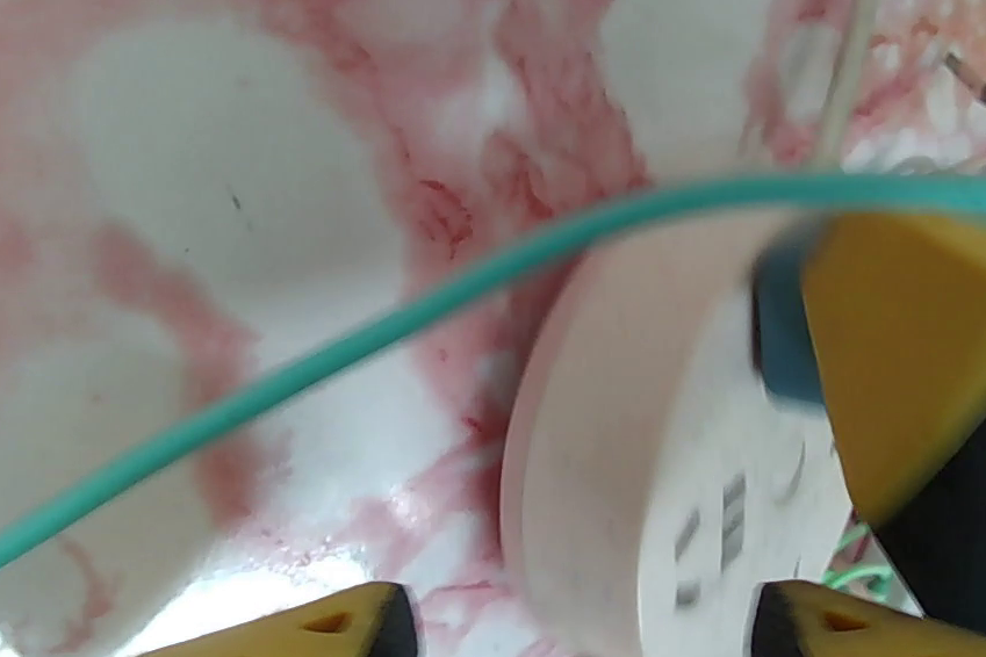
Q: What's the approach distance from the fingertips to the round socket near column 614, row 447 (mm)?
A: around 21 millimeters
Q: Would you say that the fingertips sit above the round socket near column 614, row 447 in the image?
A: no
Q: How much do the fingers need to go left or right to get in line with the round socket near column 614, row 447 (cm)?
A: 1.1 centimeters right
